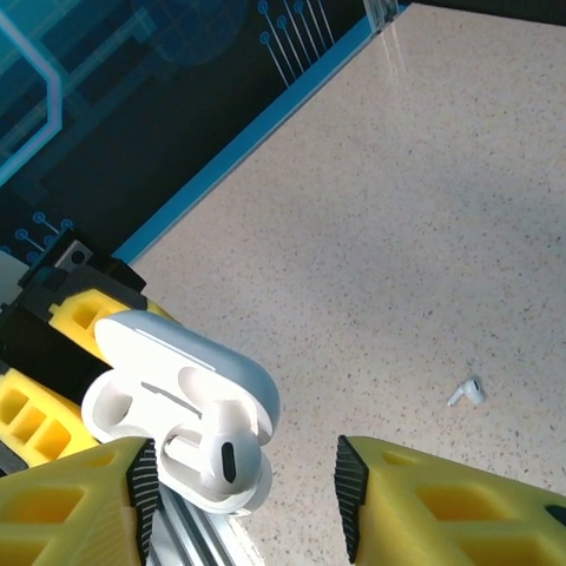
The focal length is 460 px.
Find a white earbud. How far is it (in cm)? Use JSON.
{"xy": [468, 388], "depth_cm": 41.1}
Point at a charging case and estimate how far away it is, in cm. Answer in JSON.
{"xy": [170, 372], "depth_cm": 12.3}
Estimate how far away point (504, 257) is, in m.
0.468
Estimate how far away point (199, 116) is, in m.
0.737
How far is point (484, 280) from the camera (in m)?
0.465
